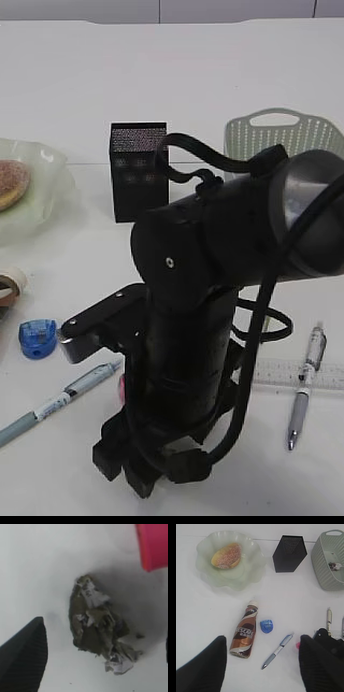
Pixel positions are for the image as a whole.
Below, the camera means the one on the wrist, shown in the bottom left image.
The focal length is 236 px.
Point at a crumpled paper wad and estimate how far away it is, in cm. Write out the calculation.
Position in the image: (96, 623)
Endpoints: (73, 644), (117, 614)
Apparent size = √((117 - 73)² + (644 - 614)²) = 53 px
Real size ≈ 2.6 cm
Distance = focal length · real size / apparent size = 236 · 2.6 / 53 = 11.6 cm
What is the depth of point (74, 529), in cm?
11.5
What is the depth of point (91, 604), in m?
0.113
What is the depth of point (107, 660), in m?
0.121
